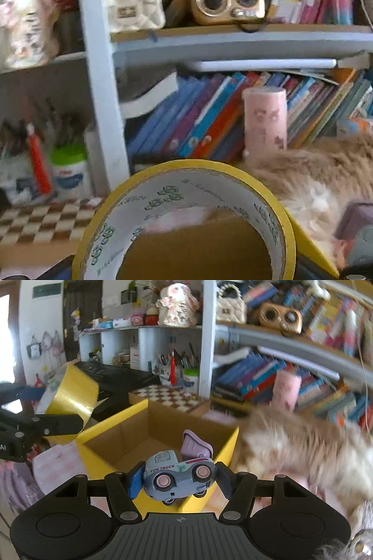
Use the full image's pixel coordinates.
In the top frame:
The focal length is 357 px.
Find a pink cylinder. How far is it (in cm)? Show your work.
Pixel: (265, 121)
Endpoints: (244, 123), (286, 123)
Span in pixels = 286 - 244 = 42 px
Real span ≈ 7.9 cm
Depth = focal length * real span / span in pixels = 357 * 7.9 / 42 = 67.2 cm
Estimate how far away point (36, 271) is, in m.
0.497
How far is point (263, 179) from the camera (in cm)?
52.3
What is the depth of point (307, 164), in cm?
52.9
